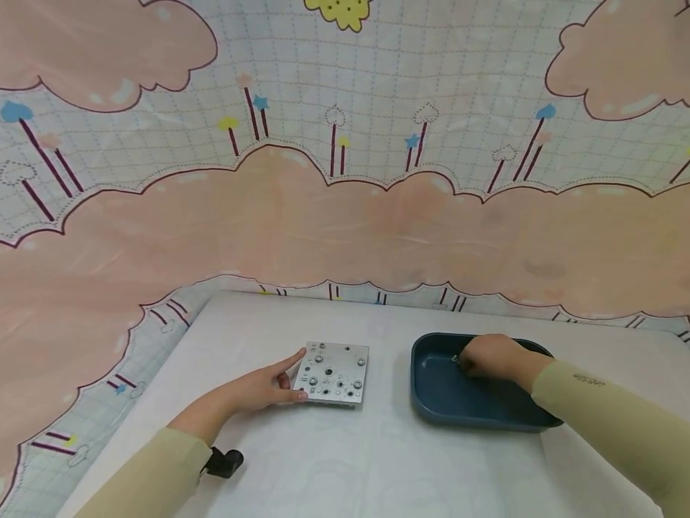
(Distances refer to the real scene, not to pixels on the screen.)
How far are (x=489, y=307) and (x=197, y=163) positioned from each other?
0.599 meters

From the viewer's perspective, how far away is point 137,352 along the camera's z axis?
631 mm

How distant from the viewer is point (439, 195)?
1.672 ft

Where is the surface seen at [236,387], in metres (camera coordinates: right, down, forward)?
(-0.152, 0.200, 0.502)

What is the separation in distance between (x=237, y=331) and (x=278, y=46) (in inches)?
22.00

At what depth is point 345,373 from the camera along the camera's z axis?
1.918 feet

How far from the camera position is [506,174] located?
46.9 cm

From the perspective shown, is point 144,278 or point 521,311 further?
point 521,311

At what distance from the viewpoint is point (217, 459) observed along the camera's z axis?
0.464 metres

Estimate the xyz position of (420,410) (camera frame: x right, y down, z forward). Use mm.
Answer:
(125, 276, 558)

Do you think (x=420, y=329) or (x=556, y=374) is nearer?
(x=556, y=374)

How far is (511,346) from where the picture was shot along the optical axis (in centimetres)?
51.3

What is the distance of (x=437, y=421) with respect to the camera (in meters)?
0.542

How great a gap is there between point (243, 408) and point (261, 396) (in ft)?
0.096

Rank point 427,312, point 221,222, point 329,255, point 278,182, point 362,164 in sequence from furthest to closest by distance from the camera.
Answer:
point 427,312, point 329,255, point 221,222, point 278,182, point 362,164

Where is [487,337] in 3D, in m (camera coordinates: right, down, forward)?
(0.236, 0.145, 0.552)

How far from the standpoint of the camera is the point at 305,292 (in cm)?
76.8

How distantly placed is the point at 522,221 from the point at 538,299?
0.735 ft

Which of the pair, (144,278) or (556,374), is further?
(144,278)

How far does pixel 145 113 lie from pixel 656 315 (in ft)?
2.987

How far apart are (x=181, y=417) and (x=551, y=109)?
62.3 centimetres

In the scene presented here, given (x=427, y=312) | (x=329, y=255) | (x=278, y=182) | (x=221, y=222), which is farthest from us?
(x=427, y=312)

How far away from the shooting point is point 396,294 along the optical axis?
72.9cm
